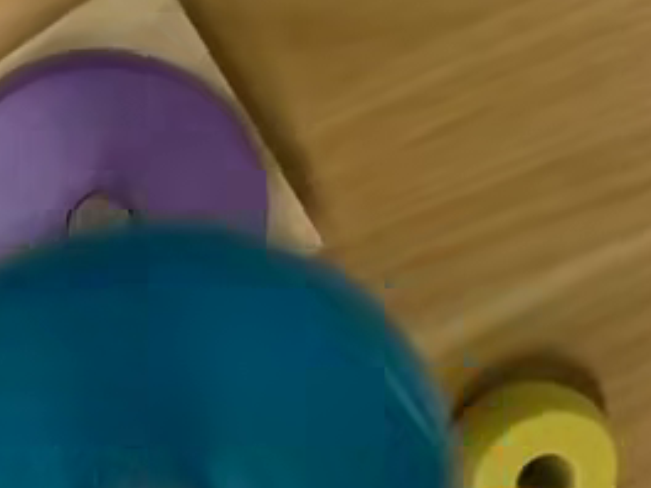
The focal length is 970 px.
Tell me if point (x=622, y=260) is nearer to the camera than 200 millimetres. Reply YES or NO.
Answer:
NO
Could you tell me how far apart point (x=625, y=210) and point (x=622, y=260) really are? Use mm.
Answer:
It comes to 15 millimetres.
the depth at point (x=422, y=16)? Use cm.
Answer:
Maybe 25.8 centimetres.
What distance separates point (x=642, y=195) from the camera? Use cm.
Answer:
Somewhere near 29.1 centimetres.
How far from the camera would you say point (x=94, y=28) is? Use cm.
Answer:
It's roughly 21.8 centimetres from the lens.
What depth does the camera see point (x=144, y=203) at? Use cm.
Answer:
21.0 centimetres or so.
